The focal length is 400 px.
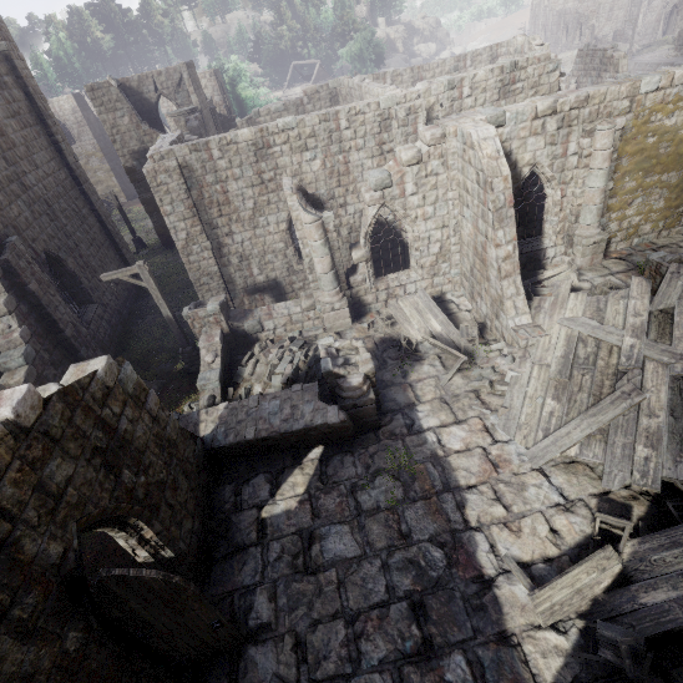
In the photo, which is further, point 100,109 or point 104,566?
point 100,109

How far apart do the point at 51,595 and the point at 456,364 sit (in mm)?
10358

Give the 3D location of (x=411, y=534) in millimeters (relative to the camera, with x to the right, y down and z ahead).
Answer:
(1549, 4222, 8771)

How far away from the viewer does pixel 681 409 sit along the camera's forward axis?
865cm

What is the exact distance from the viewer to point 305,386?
1089 cm

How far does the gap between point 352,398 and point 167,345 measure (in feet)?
34.9

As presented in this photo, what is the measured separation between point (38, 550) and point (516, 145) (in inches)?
605

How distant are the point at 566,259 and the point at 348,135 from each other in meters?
9.91

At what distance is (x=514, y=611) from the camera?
7319 millimetres

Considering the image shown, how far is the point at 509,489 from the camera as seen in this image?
30.0 feet

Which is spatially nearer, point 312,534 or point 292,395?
point 312,534

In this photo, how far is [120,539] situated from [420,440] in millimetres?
7029

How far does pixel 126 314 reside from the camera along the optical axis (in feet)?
69.7

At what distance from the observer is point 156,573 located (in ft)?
19.1

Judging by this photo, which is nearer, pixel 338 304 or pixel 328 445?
pixel 328 445

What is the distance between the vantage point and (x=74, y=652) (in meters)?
5.17

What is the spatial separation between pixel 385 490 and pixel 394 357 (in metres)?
4.94

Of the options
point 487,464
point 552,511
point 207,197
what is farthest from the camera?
point 207,197

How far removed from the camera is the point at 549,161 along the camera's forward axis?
1345 centimetres

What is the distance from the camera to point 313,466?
35.1ft

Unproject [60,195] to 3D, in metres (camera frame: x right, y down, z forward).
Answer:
(-12.88, -6.72, 18.43)

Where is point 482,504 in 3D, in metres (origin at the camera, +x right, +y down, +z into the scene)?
(3.19, 3.67, 8.98)

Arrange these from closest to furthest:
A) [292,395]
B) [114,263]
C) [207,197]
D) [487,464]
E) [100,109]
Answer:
[487,464]
[292,395]
[207,197]
[114,263]
[100,109]
